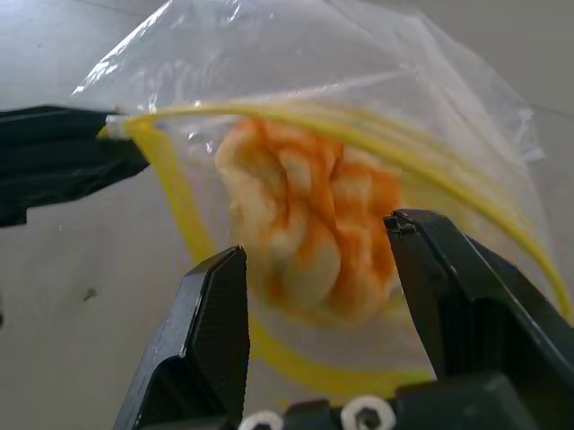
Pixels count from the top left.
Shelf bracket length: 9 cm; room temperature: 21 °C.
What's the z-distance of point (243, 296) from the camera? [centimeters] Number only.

9.2

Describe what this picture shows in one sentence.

Black gripper fingers are positioned around a clear plastic bag with a yellow zip edge, which holds a lumpy, pale item with orange patches, on a grey surface.

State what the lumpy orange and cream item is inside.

It is inside a clear plastic bag with a yellow edge.

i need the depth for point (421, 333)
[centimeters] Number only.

7.7

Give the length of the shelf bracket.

9 cm

